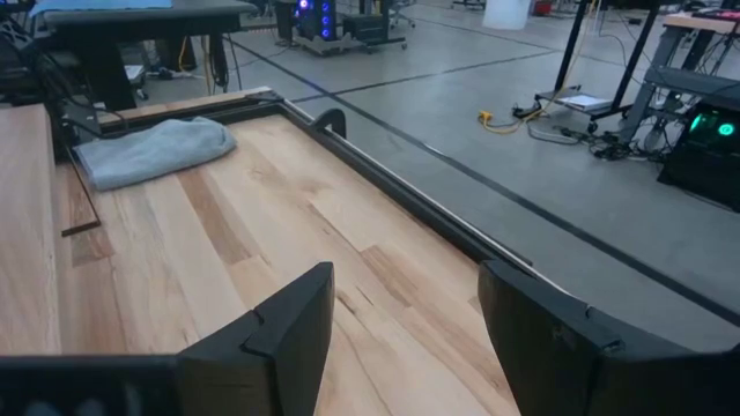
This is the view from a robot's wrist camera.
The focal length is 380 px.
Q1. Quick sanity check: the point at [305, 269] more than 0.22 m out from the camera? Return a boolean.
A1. True

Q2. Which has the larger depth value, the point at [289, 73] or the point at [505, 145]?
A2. The point at [289, 73]

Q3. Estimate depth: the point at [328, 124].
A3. ~0.67 m

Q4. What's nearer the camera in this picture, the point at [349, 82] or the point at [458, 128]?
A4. The point at [458, 128]

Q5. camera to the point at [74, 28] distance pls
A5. ~0.80 m

